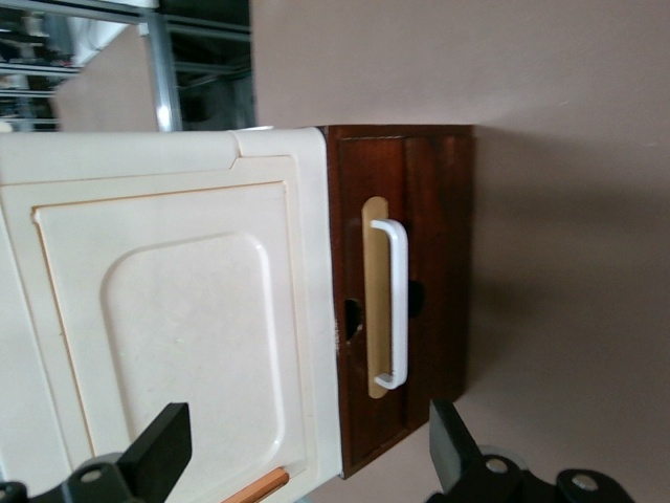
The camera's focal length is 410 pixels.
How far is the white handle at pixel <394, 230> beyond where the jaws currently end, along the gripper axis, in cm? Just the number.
19.9
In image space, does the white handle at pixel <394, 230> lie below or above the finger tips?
above
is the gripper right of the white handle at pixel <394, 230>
no
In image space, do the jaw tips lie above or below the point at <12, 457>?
above
